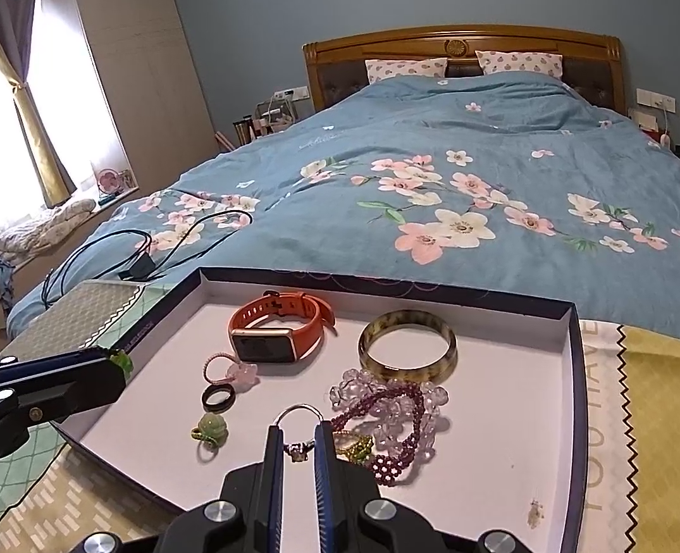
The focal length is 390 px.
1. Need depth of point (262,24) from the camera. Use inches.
It's about 85.7 in away.
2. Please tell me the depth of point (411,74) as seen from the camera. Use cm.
About 179.4 cm.
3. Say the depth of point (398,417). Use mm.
187 mm.
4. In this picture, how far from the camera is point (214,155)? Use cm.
It's 283.2 cm away.
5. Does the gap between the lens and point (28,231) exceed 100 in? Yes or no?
no
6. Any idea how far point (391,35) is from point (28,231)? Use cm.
Just about 228.6 cm.
